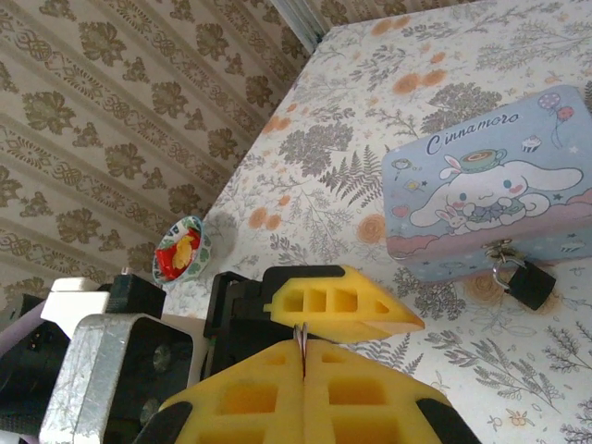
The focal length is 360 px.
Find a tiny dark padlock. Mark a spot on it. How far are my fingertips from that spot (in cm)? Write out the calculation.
Where the fingertips would meet: at (303, 359), depth ≈ 9.3 cm
Tiny dark padlock: at (531, 286), depth ≈ 29.4 cm
Forward = object depth - fingertip depth = 29.4 - 9.3 = 20.1 cm
Right of the fingertips ≈ 19.0 cm
Down from the fingertips ≈ 1.7 cm
Distance = sqrt(forward^2 + right^2 + down^2) = sqrt(20.1^2 + 19.0^2 + 1.7^2) = 27.7 cm
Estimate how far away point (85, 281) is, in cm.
13.3
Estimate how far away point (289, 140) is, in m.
0.648
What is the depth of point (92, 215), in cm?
64.6
